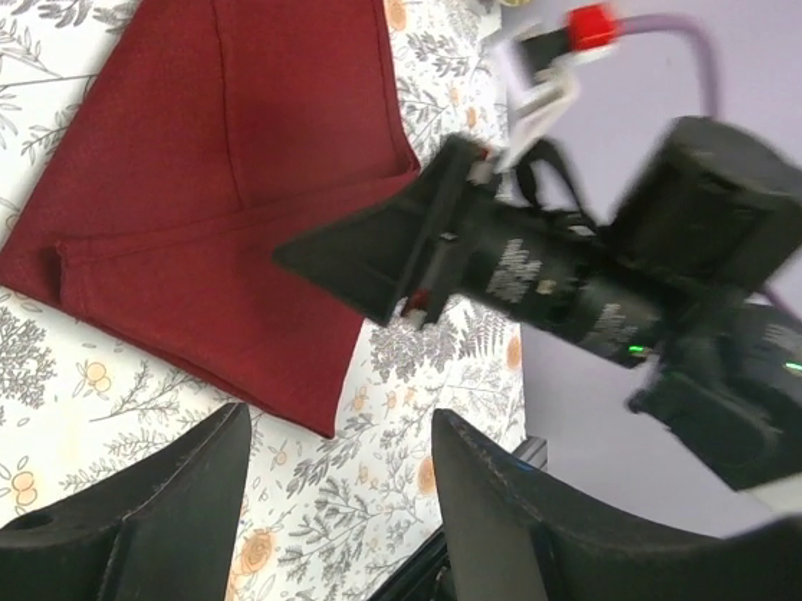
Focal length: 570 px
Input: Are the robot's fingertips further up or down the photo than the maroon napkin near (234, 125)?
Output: The robot's fingertips are further down in the photo.
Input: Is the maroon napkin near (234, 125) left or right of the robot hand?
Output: Easy: left.
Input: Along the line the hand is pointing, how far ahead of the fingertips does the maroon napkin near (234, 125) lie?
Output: Around 23.9 cm forward.
